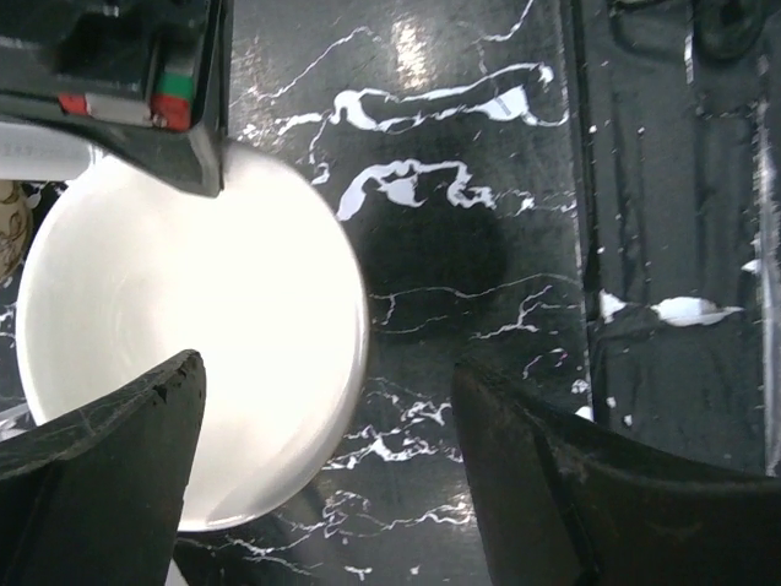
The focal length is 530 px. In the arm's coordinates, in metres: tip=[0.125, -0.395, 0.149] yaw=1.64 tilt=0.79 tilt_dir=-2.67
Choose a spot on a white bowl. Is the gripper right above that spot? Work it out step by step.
White bowl: at (166, 270)
Where the gripper would land: (337, 352)
Error right in the image ≈ -0.068 m
Error up in the image ≈ 0.021 m
Image right, in the arm's axes = (cos(yaw), sin(yaw)) = (cos(1.64), sin(1.64)) = (-0.069, 0.998)
Image up, in the arm's axes = (-sin(yaw), cos(yaw)) = (-0.998, -0.069)
Move = error right × image right + error up × image up = -0.068 × (-0.069, 0.998) + 0.021 × (-0.998, -0.069) = (-0.016, -0.069) m
New position = tip + move = (0.125, -0.395) + (-0.016, -0.069) = (0.109, -0.464) m
Distance to move = √((-0.016)² + (-0.069)²) = 0.071 m
Lined up (within 0.02 m)? 0.071 ≥ 0.02, so no
